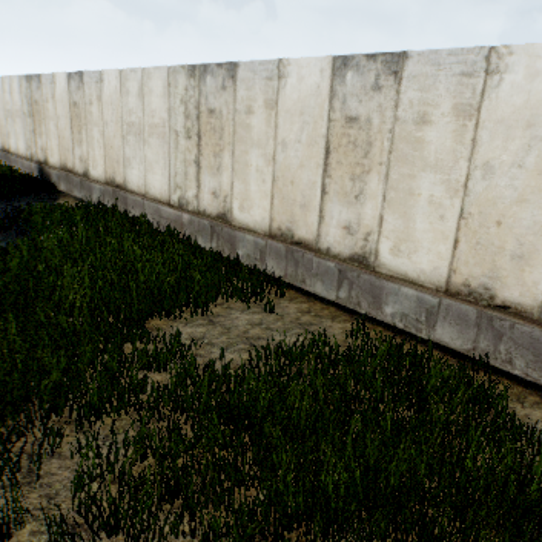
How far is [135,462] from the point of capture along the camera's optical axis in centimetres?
410

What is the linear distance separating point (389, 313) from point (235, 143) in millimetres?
4541

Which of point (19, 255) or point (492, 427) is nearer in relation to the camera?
point (492, 427)

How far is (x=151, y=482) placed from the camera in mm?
3630

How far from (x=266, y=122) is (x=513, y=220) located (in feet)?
15.5

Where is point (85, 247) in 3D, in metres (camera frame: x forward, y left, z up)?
(9.17, 3.35, 0.39)

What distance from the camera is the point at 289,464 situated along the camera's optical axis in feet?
12.0

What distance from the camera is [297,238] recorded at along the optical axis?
8.52m

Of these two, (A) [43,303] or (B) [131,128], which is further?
(B) [131,128]

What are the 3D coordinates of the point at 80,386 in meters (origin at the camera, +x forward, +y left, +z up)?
(4.97, 1.90, -1.16)

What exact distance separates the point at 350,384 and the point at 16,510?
321cm

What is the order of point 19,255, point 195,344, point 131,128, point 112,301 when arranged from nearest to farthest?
point 195,344
point 112,301
point 19,255
point 131,128

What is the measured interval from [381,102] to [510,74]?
5.86 ft

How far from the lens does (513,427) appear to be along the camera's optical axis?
4454mm

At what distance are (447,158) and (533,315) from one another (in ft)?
7.18

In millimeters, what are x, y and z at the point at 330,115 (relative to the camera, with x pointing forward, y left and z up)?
(7602, -923, 2332)

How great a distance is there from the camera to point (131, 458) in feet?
13.0

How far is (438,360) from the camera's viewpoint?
5.92 m

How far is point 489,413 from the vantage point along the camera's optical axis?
468cm

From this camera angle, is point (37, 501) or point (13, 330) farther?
point (13, 330)

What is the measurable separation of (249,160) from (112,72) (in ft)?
19.8

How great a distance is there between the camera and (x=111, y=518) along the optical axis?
11.5 feet

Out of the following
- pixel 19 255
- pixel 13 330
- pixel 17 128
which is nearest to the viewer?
pixel 13 330
